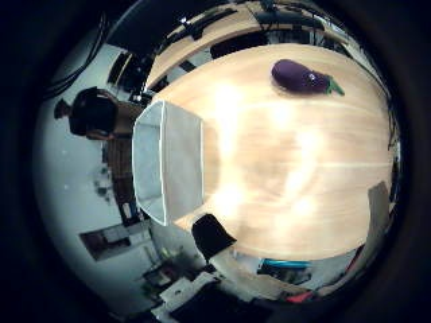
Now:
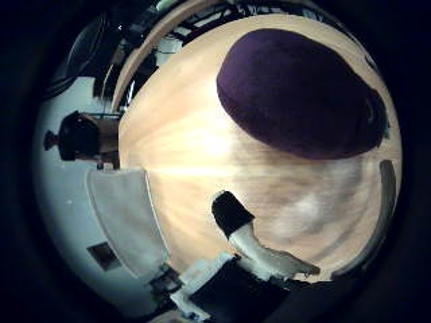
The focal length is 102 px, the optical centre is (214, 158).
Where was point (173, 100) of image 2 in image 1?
[235, 76]
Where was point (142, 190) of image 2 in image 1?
[198, 129]
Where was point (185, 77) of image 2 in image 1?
[243, 67]
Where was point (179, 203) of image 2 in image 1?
[237, 128]
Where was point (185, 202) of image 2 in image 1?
[242, 125]
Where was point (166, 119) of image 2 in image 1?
[230, 85]
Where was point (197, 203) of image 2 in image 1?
[252, 123]
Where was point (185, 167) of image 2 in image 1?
[245, 105]
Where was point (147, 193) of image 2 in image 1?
[200, 133]
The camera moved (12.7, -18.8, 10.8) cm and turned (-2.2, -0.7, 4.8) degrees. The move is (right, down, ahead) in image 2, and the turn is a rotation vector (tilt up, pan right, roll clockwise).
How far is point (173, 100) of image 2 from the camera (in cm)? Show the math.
Match in image 1: (235, 76)
Lens distortion: too large to triangulate
Estimated depth ≈ 16.2 cm
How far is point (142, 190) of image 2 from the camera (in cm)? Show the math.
Match in image 1: (198, 129)
Lens distortion: too large to triangulate
Estimated depth ≈ 22.1 cm
